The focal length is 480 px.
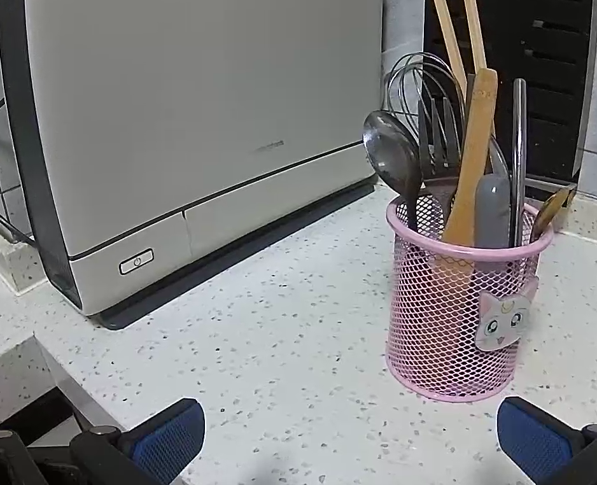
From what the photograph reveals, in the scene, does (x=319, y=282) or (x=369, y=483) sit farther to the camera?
(x=319, y=282)

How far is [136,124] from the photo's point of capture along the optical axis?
1.000 ft

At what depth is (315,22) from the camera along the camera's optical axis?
15.89 inches

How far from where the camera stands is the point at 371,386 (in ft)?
0.879

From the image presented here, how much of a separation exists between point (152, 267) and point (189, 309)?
4.3cm

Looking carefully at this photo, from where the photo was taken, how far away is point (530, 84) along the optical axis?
1.239ft

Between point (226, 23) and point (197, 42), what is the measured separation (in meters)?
0.030

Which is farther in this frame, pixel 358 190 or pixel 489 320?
pixel 358 190

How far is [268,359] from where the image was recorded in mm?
297

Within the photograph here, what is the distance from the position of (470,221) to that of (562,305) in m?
0.156

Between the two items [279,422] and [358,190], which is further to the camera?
[358,190]

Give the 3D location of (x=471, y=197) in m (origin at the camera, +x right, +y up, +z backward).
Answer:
(0.089, 0.024, -0.236)

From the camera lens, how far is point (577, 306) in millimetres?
323

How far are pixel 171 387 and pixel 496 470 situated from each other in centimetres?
19.4

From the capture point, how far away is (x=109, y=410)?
26.2cm

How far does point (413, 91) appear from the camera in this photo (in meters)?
0.500

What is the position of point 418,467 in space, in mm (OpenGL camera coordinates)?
(58, -111, -212)

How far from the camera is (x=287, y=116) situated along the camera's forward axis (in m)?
0.417

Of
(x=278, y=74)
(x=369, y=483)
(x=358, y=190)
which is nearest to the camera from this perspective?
(x=369, y=483)

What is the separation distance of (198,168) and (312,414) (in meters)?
0.203

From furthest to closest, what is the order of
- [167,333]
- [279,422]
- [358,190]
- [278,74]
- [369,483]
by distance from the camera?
[358,190]
[278,74]
[167,333]
[279,422]
[369,483]

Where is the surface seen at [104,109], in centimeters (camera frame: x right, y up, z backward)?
(-12.5, 8.6, -28.2)

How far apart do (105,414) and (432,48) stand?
1.361 ft
